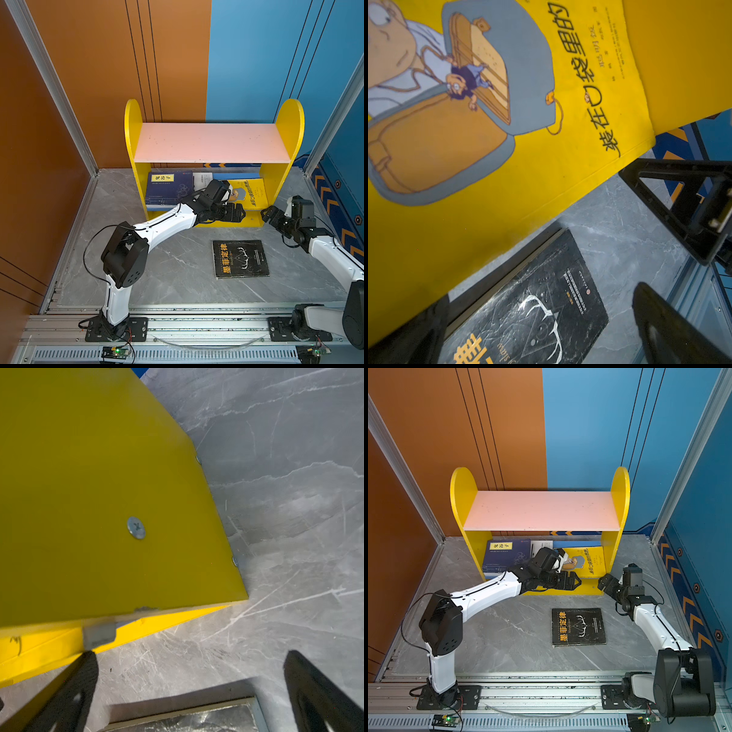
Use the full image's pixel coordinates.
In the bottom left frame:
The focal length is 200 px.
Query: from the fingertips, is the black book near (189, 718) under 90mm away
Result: No.
